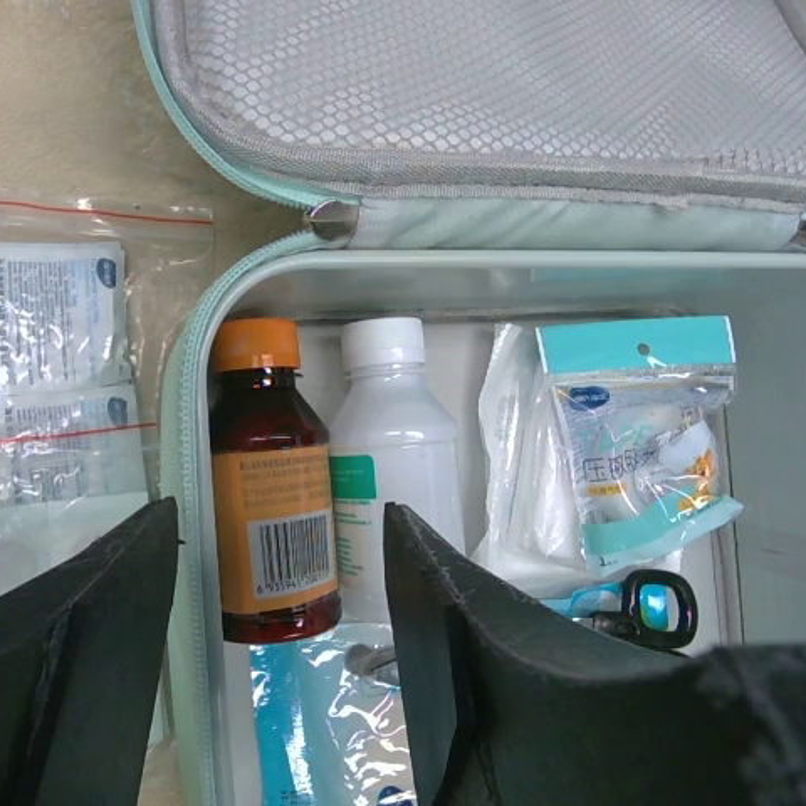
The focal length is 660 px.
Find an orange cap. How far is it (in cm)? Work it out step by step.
Location: (245, 343)
Endpoints: (254, 320), (257, 368)
Span in the image = sqrt((257 - 254)^2 + (368 - 320)^2) = 48 px
Real span: about 1.5 cm
Distance from the camera = focal length * real span / span in the image = 660 * 1.5 / 48 = 20.6 cm
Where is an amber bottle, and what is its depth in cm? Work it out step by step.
Location: (267, 437)
Endpoints: (262, 320), (283, 640)
Span in the image = sqrt((283 - 262)^2 + (640 - 320)^2) = 321 px
Real span: about 9.7 cm
Distance from the camera = focal length * real span / span in the image = 660 * 9.7 / 321 = 19.9 cm
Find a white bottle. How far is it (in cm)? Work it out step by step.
Location: (392, 432)
Endpoints: (331, 474), (457, 465)
Span in the image = sqrt((457 - 331)^2 + (474 - 465)^2) = 126 px
Real span: about 4.2 cm
Distance from the camera = focal length * real span / span in the image = 660 * 4.2 / 126 = 22.0 cm
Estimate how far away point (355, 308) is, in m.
0.225
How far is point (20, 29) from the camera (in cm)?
22.8
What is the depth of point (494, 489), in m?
0.255
